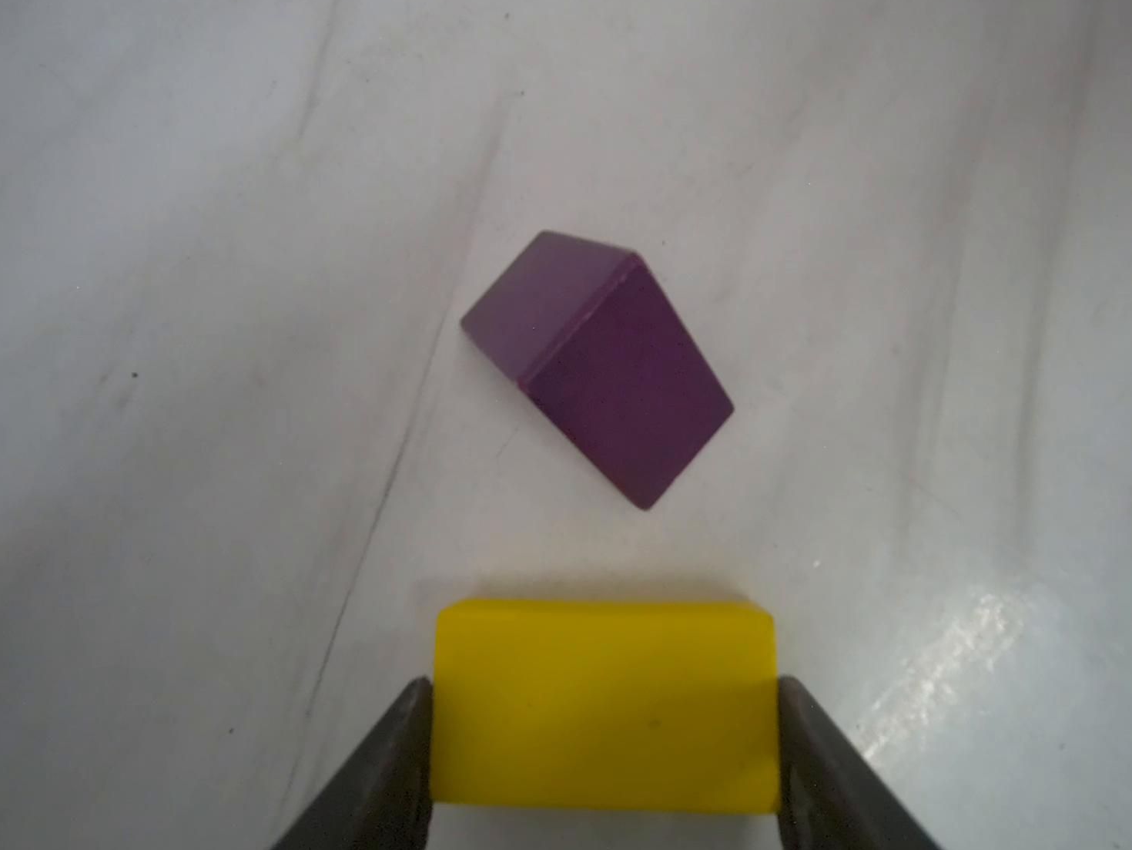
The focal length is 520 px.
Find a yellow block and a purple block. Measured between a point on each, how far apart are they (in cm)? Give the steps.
Yellow block: at (594, 705), depth: about 9.0 cm
Purple block: at (574, 323), depth: about 8.6 cm
Difference in the image plane: about 6.1 cm
Depth difference = 9.0 - 8.6 = 0.4 cm
Distance = sqrt(difference in the image plane^2 + depth difference^2) = sqrt(6.1^2 + 0.4^2) = 6.1 cm
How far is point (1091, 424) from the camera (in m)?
0.106
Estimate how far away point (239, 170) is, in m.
0.128
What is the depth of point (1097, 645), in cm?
10.0
